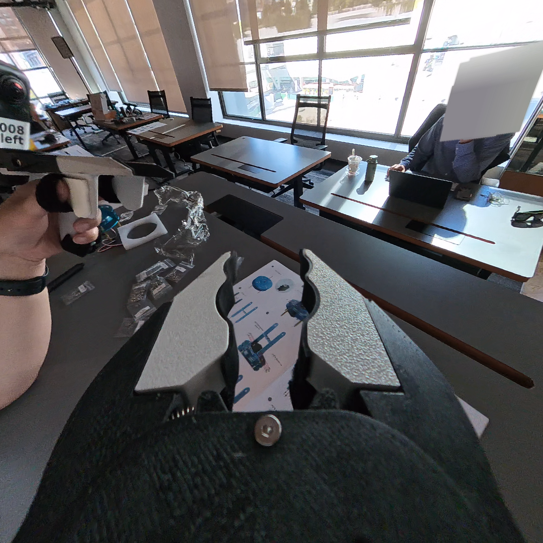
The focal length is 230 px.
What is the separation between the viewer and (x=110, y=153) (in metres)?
4.96

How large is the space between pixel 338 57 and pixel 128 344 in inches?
160.12

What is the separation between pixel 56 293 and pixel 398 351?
0.70m

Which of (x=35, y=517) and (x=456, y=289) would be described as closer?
(x=35, y=517)

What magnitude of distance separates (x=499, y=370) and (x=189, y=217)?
0.73 m

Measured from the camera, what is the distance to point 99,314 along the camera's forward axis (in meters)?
0.47

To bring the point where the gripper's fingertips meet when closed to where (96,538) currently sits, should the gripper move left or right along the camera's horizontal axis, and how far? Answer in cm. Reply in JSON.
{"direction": "left", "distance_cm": 2.7}

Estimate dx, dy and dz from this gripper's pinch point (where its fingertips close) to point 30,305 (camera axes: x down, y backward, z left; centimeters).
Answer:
(6.1, -16.9, 33.9)

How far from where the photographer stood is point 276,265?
0.51 m

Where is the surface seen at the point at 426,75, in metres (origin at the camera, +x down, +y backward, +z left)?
(-2.130, -2.474, -1.682)

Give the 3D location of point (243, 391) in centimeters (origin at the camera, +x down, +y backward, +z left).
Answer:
(17.2, -32.7, 4.0)

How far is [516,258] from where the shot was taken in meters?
1.01

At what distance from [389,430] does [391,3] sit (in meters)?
3.81

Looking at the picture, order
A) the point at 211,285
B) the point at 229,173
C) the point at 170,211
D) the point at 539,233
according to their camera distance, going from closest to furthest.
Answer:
the point at 211,285 → the point at 170,211 → the point at 539,233 → the point at 229,173

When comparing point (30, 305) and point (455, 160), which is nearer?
point (30, 305)

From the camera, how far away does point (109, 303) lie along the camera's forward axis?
486 mm

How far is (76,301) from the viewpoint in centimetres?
49.8

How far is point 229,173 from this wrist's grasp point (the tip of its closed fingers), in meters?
2.16

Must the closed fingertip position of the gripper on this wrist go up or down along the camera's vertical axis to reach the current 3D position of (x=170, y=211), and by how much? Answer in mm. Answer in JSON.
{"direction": "up", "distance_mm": 180}

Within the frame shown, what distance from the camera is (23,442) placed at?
31.8 centimetres

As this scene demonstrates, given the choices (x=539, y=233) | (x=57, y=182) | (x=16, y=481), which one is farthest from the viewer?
(x=539, y=233)

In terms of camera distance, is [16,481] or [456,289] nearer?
[16,481]

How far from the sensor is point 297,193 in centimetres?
208.5

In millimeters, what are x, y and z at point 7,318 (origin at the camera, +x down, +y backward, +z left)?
(63, -305, 353)

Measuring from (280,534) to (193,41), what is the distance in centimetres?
582.5

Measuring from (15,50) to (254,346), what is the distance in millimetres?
8626

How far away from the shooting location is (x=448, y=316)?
1.256 ft
